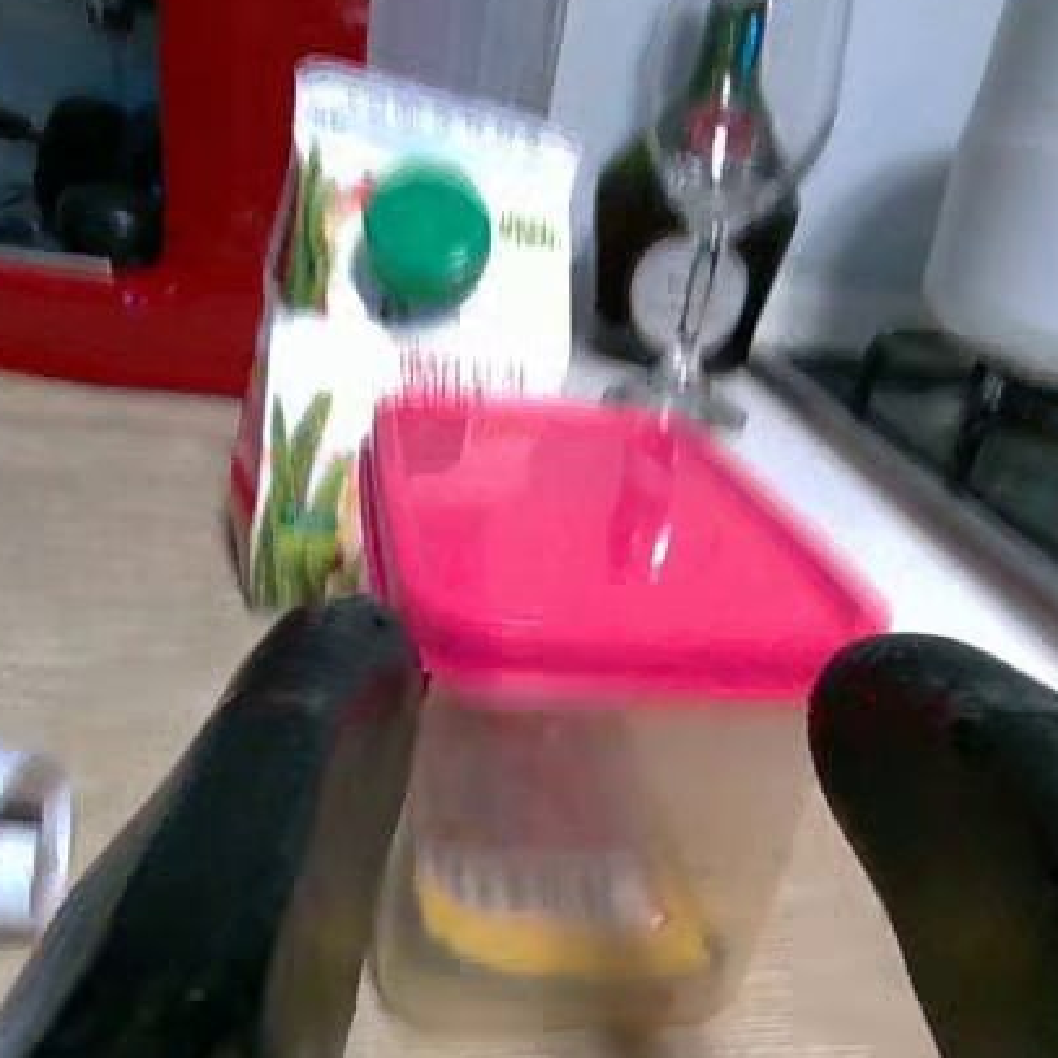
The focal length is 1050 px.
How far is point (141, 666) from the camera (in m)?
0.217
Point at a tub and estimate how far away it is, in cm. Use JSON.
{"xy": [596, 713], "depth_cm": 12.9}
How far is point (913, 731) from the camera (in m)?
0.085
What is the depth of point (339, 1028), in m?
0.074
